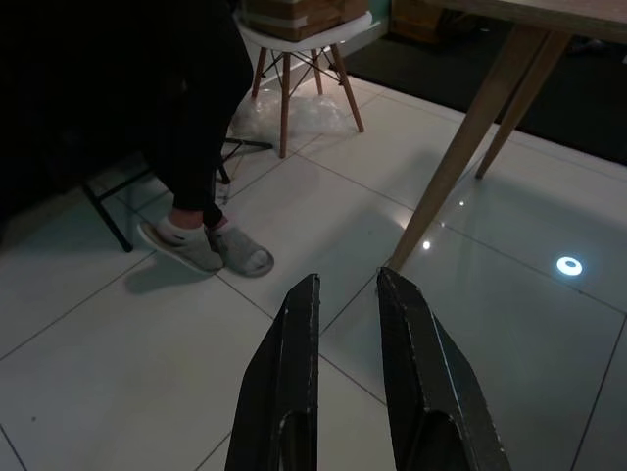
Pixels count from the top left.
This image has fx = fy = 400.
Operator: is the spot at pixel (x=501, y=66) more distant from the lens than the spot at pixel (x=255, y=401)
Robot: yep
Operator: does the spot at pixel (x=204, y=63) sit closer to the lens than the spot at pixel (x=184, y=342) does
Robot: yep
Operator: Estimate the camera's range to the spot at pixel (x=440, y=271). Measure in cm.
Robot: Maybe 100.8 cm.
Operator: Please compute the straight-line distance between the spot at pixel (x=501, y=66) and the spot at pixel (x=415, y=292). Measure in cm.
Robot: 62.9 cm
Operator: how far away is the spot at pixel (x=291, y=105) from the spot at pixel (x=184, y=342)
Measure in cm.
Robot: Around 92.4 cm.
